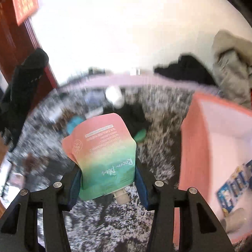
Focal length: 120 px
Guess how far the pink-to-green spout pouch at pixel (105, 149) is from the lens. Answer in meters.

roughly 0.099 m

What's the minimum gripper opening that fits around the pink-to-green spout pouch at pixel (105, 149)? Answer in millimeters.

roughly 55 mm

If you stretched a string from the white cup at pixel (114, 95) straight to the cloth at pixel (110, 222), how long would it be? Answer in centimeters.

roughly 37.8 cm

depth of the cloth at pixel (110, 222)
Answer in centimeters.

roughly 19.1 cm

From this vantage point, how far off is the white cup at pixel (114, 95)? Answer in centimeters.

roughly 40.3 cm

